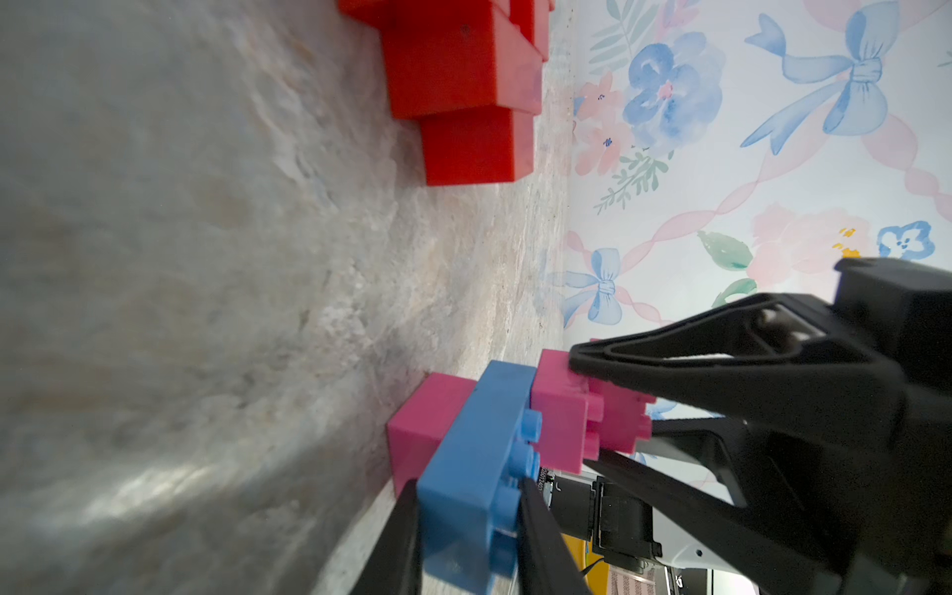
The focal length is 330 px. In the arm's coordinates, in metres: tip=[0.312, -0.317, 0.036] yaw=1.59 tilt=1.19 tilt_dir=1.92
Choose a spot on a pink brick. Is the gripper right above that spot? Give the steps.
Pink brick: pixel (423, 428)
Spot straight below the gripper: (405, 472)
Gap right in the image ≈ 0.001 m
Gap up in the image ≈ 0.014 m
Image right, in the arm's axes = (cos(yaw), sin(yaw)) = (cos(1.59), sin(1.59)) = (-0.019, 1.000)
Image up, in the arm's axes = (-sin(yaw), cos(yaw)) = (-1.000, -0.019)
Move = gap right × image right + gap up × image up = 0.001 × (-0.019, 1.000) + 0.014 × (-1.000, -0.019) = (-0.014, 0.001) m
New position = tip + move = (0.312, -0.317) + (-0.014, 0.001) = (0.298, -0.316) m
Distance to move = √((-0.014)² + 0.001²) = 0.014 m
Lined up (within 0.02 m)? 0.014 < 0.02, so yes
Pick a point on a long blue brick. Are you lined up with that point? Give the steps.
Long blue brick: pixel (478, 463)
Spot straight below the gripper: (405, 472)
Gap right in the image ≈ -0.007 m (measured parallel to the ground, though from here the point appears right of the landing spot)
Gap up in the image ≈ 0.013 m
Image right, in the arm's axes = (cos(yaw), sin(yaw)) = (cos(1.59), sin(1.59)) = (-0.019, 1.000)
Image up, in the arm's axes = (-sin(yaw), cos(yaw)) = (-1.000, -0.019)
Move = gap right × image right + gap up × image up = -0.007 × (-0.019, 1.000) + 0.013 × (-1.000, -0.019) = (-0.013, -0.007) m
New position = tip + move = (0.312, -0.317) + (-0.013, -0.007) = (0.299, -0.324) m
Distance to move = √((-0.013)² + (-0.007)²) = 0.015 m
Lined up (within 0.02 m)? 0.015 < 0.02, so yes
